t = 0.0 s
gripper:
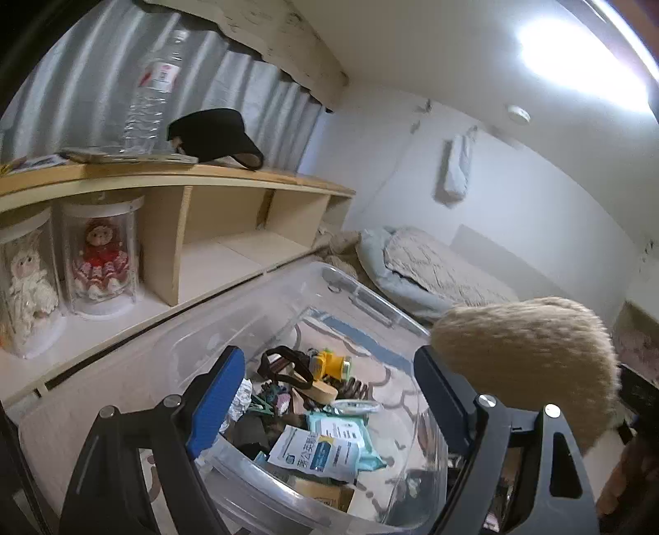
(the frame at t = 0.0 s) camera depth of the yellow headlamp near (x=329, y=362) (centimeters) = 44
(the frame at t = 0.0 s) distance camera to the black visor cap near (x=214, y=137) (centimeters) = 39
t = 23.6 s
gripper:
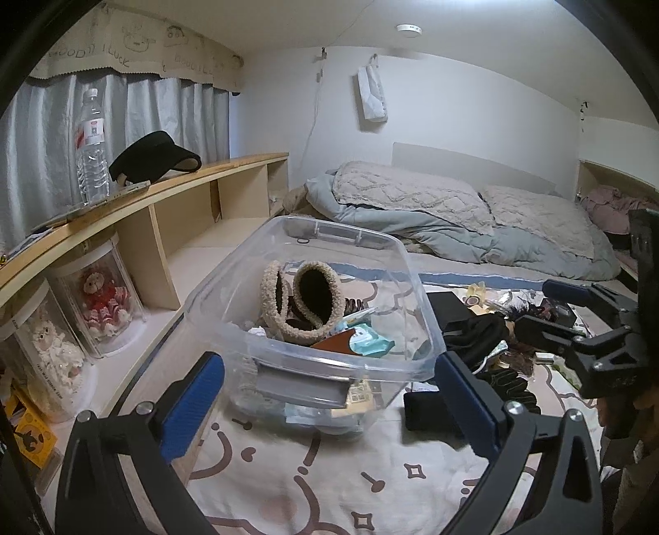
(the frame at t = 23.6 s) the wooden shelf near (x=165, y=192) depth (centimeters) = 42
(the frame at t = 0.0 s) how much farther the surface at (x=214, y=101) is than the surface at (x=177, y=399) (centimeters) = 50
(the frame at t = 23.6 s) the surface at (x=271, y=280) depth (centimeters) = 40
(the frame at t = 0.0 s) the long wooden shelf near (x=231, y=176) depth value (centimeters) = 43
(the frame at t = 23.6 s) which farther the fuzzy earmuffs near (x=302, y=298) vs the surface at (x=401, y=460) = fuzzy earmuffs near (x=302, y=298)
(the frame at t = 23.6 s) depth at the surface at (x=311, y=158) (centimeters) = 124
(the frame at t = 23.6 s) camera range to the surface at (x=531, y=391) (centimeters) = 35
